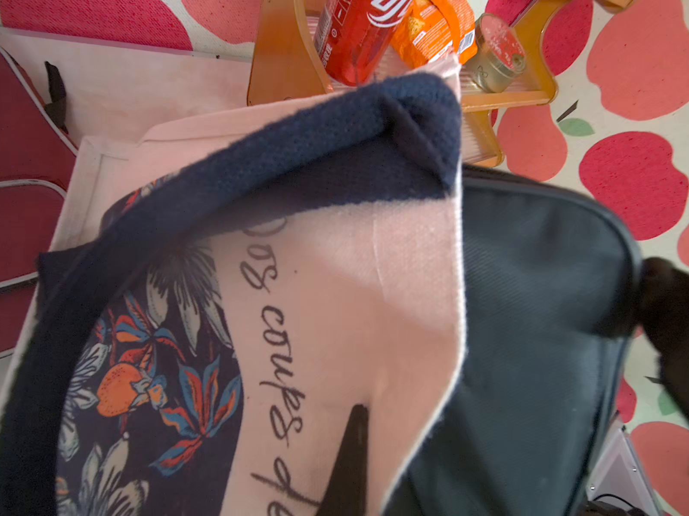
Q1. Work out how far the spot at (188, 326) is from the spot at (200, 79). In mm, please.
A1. 381 mm

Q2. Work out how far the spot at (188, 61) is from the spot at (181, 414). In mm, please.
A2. 432 mm

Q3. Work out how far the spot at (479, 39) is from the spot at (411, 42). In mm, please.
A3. 141 mm

